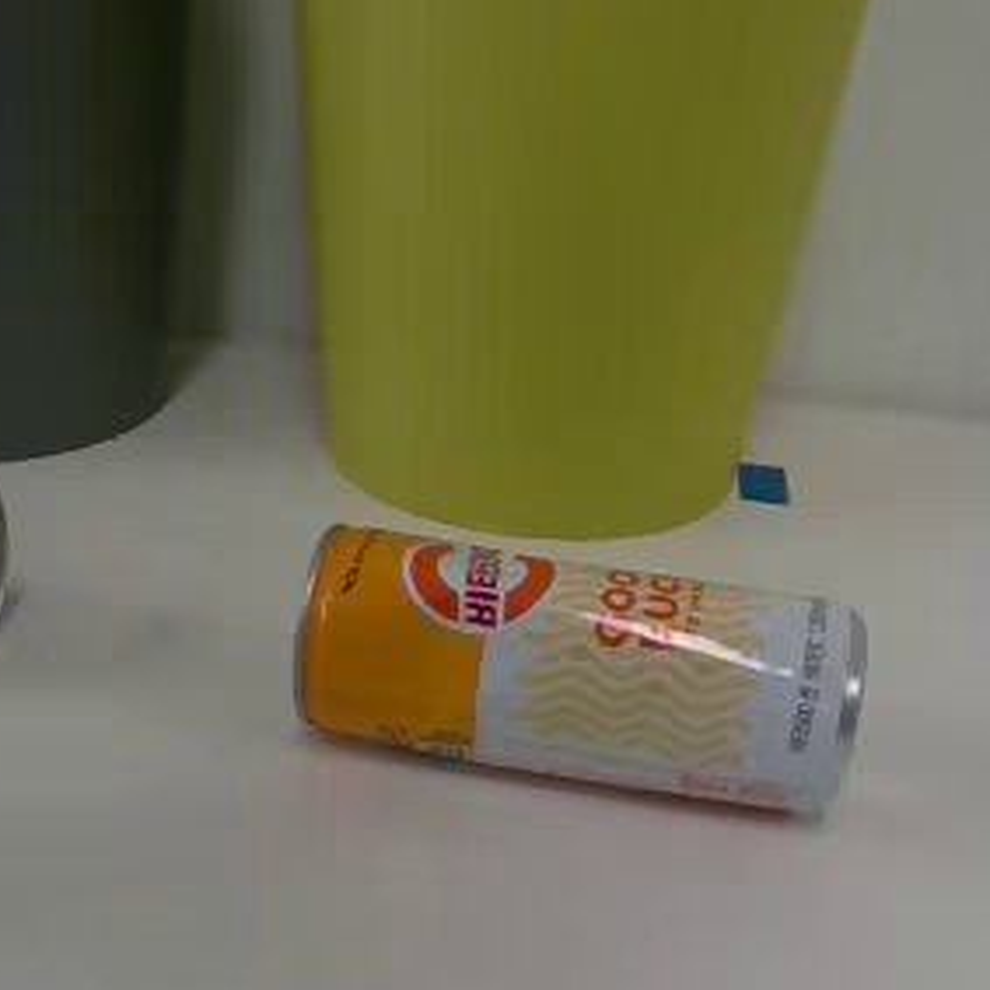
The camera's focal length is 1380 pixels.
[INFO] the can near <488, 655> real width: 5.0cm
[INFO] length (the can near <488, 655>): 13.1cm
